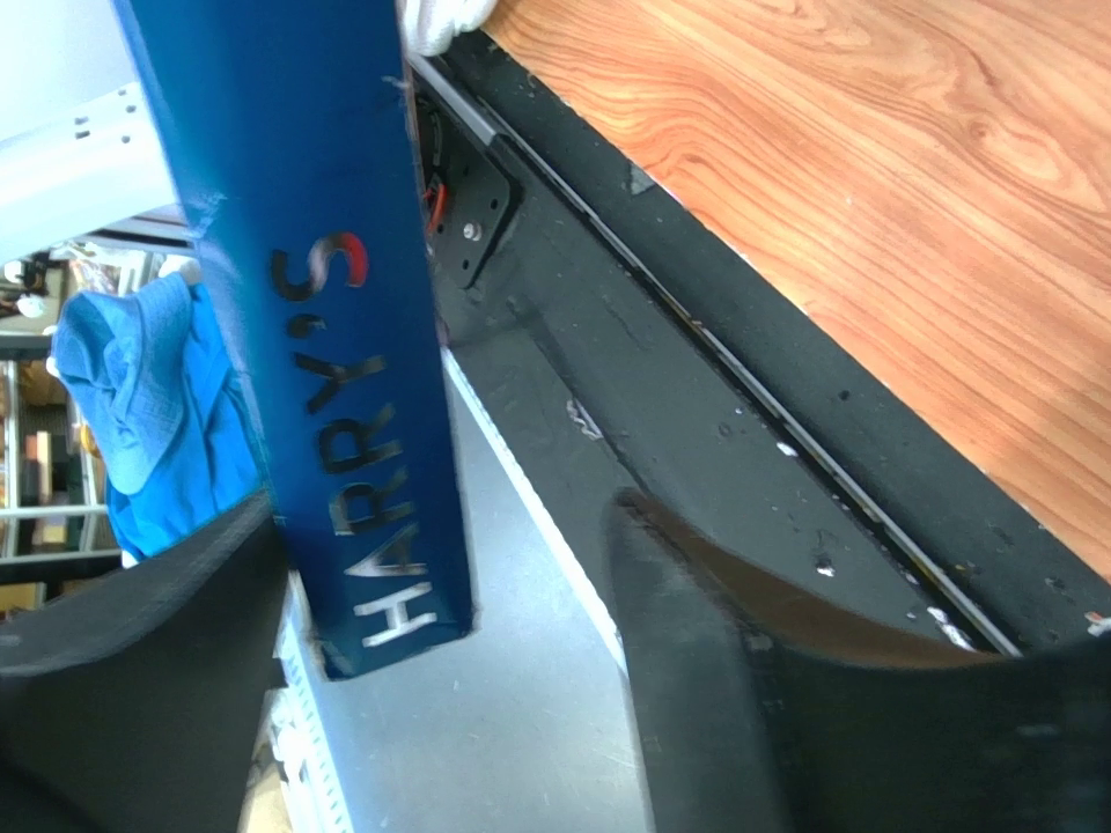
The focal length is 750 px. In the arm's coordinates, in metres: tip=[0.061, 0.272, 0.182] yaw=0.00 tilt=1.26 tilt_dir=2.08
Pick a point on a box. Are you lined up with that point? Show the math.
Box: pixel (328, 331)
Going straight down, the gripper lands at: (912, 492)
Offset right in the image ~ 0.032 m (as if seen from straight overhead; perspective puts the point's pixel left of the landing spot)
Offset up in the image ~ 0.024 m
Image right, in the arm's axes = (cos(yaw), sin(yaw)) = (cos(0.00), sin(0.00)) = (1.000, 0.000)
Image up, in the arm's axes = (-sin(yaw), cos(yaw)) = (0.000, 1.000)
Move = offset right * image right + offset up * image up = 0.032 * (1.000, 0.000) + 0.024 * (0.000, 1.000) = (0.032, 0.024) m
Target = tip + move = (0.061, 0.272) + (0.032, 0.024) = (0.093, 0.296) m
Distance to move = sqrt(0.032**2 + 0.024**2) = 0.040 m
Lined up (within 0.02 m)? 0.040 >= 0.02, so no
